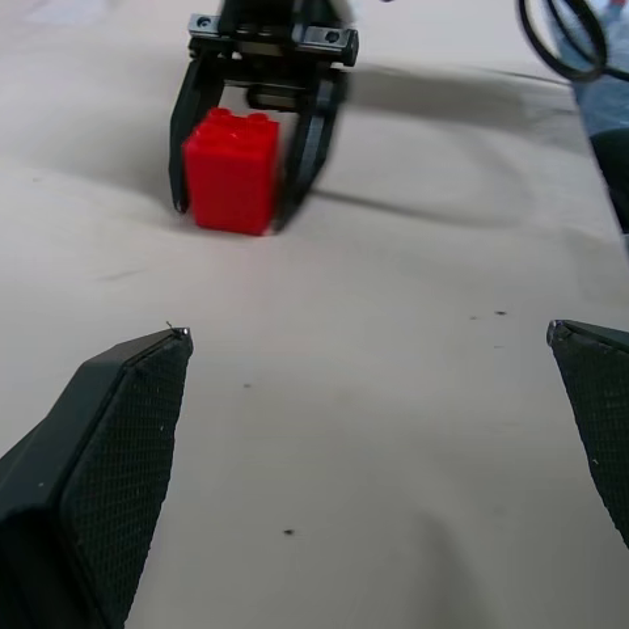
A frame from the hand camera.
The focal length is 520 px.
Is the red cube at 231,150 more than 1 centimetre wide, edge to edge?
Yes.

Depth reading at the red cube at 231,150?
Approximately 20.1 centimetres.

